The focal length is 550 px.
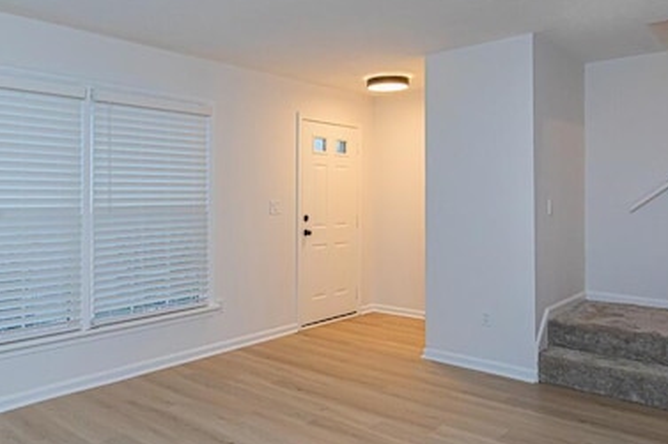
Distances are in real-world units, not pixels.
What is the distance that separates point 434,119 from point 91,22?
2.67 meters

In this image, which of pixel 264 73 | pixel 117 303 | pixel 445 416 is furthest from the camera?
pixel 264 73

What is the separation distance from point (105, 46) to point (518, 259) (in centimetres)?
341

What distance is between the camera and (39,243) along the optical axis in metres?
3.66

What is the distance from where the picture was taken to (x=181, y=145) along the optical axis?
444cm

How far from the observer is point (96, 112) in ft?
12.8

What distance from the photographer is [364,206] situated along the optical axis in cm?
627

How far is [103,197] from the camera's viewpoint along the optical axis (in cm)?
397

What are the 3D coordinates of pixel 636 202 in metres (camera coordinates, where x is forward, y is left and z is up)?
(4.77, -2.60, 0.18)

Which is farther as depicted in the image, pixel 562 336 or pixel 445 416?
pixel 562 336

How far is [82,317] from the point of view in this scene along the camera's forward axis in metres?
3.91

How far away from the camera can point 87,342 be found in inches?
155

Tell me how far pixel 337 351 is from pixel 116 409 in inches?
76.0

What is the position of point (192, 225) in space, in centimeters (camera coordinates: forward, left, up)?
(456, 118, -2)

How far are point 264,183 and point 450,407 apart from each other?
2604 mm

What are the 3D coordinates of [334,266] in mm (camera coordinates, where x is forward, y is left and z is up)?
(5957, 5, -467)

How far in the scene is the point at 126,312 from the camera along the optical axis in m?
4.16

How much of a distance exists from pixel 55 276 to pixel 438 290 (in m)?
2.88

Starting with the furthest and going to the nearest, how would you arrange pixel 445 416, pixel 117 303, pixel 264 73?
1. pixel 264 73
2. pixel 117 303
3. pixel 445 416

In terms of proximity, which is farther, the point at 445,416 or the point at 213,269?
the point at 213,269

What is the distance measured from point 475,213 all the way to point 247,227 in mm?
2023

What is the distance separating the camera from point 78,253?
12.7ft
